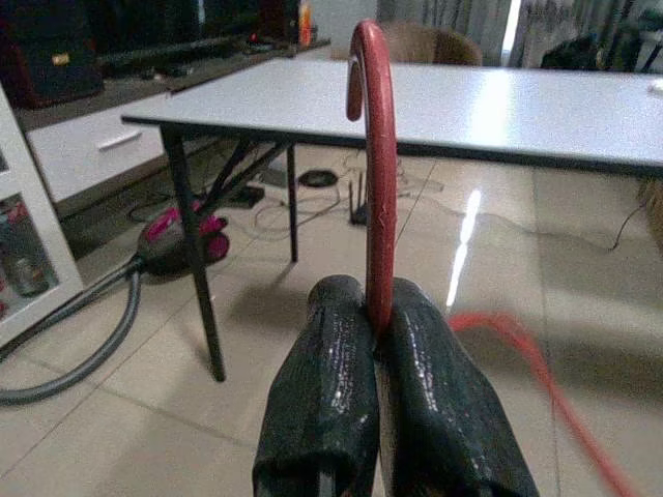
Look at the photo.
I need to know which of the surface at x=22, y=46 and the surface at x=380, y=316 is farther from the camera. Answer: the surface at x=22, y=46
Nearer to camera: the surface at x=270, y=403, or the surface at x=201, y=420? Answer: the surface at x=270, y=403
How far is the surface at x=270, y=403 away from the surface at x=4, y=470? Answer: about 118.3 centimeters
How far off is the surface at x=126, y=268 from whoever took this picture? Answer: about 137.1 centimeters
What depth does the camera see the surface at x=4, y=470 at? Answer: about 90.3 centimeters
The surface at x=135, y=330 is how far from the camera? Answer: about 121.8 centimeters
